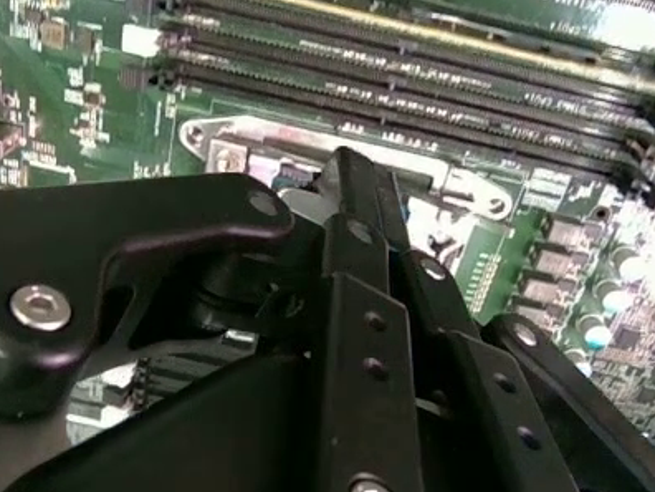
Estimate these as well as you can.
Out of the socket at (224, 144) and point (578, 380), the one further from the camera is the socket at (224, 144).
The distance between the camera and point (391, 10) comes out to 18 centimeters.
Point (68, 179) and the socket at (224, 144) sit about 6 centimeters from each other.
When point (111, 280) and point (68, 179) are compared by camera distance, the farther is point (68, 179).
Point (134, 12) is at a depth of 16 centimeters.
Point (111, 280) and point (391, 10) are 12 centimeters apart.
The distance from the camera to point (65, 315) is 7 centimeters.
